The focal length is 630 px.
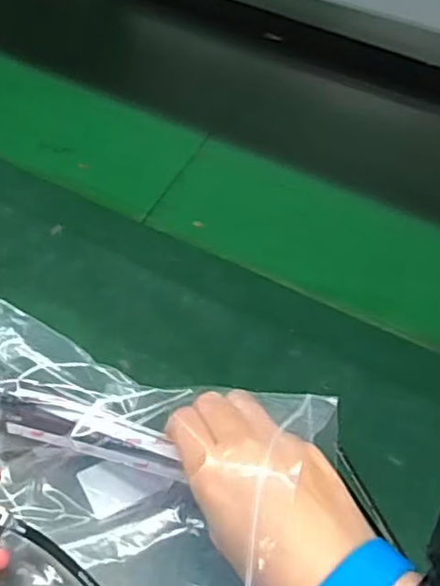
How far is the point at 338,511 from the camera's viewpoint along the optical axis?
11.48 inches

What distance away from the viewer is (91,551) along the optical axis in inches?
12.91

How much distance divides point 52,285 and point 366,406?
23.1 centimetres

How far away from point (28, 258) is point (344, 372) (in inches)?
9.39

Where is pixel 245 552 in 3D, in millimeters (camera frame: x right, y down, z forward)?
(9, 114, 276)

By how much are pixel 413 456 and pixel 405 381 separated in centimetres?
5.3

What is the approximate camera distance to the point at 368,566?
0.907ft

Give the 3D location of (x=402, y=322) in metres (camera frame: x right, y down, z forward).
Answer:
(0.130, 0.023, 0.485)

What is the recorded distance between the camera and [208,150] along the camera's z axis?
22.39 inches

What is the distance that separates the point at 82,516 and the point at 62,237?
21.1 centimetres

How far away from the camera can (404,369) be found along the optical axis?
1.481 ft

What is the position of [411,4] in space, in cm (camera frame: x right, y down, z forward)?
(17.0, -26.5, 61.6)

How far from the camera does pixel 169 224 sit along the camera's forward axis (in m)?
0.50

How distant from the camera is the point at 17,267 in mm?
445

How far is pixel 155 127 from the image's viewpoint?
61.0 centimetres

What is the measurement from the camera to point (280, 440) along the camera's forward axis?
30.0 centimetres
